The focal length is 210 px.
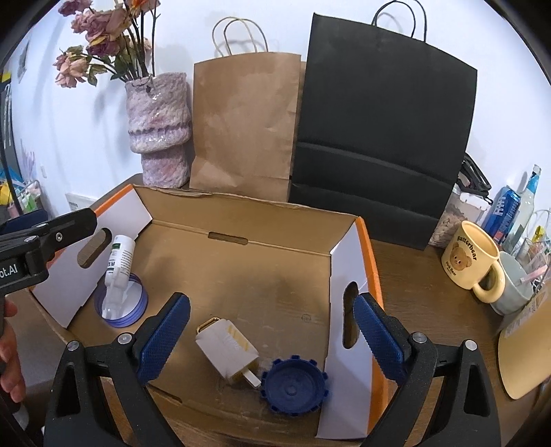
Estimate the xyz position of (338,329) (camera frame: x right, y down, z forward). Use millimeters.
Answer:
(61, 88, 172)

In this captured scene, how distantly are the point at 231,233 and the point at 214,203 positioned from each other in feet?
0.161

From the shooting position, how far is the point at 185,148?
1.261 ft

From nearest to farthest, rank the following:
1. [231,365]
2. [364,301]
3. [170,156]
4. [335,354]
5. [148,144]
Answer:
[364,301]
[231,365]
[335,354]
[148,144]
[170,156]

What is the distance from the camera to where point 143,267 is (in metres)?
0.231

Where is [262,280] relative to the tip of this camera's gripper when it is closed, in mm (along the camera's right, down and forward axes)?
(-12, 17, 108)

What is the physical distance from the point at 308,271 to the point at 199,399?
0.185m

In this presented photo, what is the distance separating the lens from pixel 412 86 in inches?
6.92

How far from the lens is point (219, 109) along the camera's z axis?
1.014ft

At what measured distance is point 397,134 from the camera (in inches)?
8.69

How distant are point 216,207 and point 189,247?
0.067 m

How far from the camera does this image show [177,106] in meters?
0.302

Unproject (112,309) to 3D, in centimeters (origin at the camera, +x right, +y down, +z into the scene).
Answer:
(-16.2, 7.7, 15.9)

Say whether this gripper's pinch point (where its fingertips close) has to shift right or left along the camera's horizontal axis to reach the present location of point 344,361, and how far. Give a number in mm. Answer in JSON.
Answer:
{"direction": "right", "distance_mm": 56}

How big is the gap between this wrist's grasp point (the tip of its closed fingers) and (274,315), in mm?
86

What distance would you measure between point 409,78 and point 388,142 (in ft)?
0.328

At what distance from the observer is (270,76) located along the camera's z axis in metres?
0.258

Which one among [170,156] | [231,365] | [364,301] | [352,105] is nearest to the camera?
[364,301]

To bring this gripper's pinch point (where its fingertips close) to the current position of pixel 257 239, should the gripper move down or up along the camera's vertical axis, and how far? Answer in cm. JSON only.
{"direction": "up", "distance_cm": 2.8}

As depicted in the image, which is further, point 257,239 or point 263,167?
point 263,167

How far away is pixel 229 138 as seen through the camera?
1.074ft

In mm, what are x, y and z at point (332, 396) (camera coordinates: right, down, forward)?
(46, 126, 122)

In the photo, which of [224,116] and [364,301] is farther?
[224,116]

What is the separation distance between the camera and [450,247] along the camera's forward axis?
255 mm

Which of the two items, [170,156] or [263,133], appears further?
[170,156]

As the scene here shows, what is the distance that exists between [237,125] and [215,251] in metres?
0.206

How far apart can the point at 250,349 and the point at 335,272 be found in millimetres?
138
